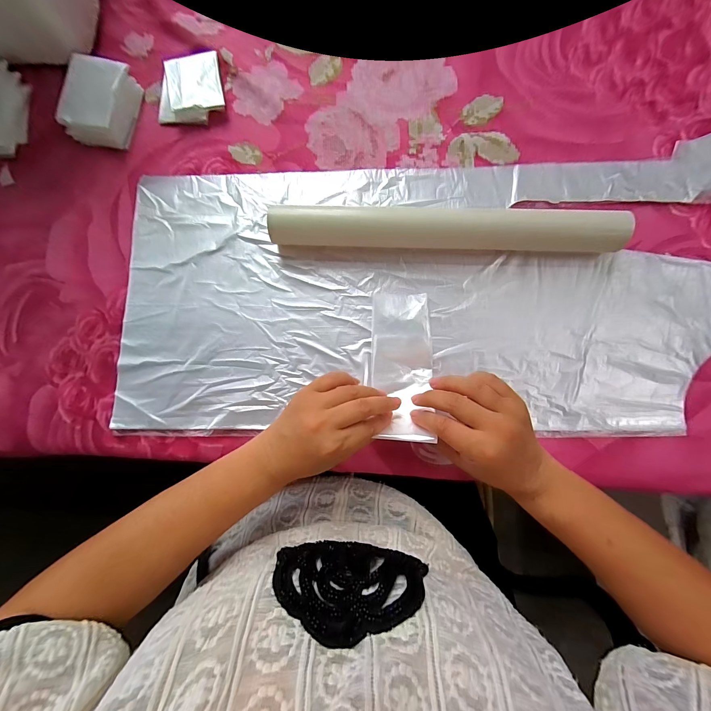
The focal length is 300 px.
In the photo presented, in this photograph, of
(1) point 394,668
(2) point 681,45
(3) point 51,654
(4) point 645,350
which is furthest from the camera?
(2) point 681,45

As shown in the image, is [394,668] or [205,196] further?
[205,196]

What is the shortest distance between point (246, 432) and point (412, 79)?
45.3 cm

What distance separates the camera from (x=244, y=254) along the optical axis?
0.345 metres

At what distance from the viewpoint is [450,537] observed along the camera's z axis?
306 millimetres

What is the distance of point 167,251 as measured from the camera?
1.151 ft

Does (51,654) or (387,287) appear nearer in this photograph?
(51,654)

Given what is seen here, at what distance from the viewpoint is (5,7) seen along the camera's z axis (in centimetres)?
32.1

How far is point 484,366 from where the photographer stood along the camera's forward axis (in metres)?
0.319

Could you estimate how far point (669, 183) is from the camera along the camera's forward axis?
12.82 inches

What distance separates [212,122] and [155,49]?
0.132m

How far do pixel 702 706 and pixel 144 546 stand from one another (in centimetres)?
37.0

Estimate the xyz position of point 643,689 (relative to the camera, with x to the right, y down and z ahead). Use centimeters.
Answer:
(17.1, 19.9, 18.2)

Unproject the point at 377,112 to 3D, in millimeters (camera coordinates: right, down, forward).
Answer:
(26, -287, 361)

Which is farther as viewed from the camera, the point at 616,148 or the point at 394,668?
the point at 616,148

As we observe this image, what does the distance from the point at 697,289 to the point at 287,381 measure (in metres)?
0.437

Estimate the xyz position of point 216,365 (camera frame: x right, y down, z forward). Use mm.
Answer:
(-152, 11, 335)

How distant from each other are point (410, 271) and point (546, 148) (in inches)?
8.27

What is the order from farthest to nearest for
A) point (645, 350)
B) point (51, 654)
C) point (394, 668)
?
point (645, 350) > point (51, 654) > point (394, 668)

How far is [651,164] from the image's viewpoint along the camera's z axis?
0.331 meters

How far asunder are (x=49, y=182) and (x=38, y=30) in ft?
0.514

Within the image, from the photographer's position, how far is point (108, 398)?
33.0cm

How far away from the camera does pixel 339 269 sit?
33.9 centimetres
